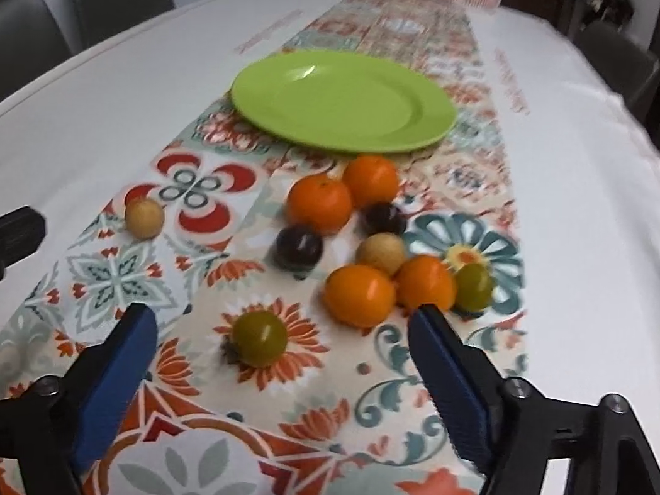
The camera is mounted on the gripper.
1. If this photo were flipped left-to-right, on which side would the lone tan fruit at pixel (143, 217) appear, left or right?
right
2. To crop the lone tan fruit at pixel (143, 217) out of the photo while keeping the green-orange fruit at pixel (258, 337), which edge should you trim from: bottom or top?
top
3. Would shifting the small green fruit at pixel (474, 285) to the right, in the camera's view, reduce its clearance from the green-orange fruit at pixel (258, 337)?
no
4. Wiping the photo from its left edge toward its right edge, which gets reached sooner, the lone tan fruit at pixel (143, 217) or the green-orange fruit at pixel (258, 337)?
the lone tan fruit
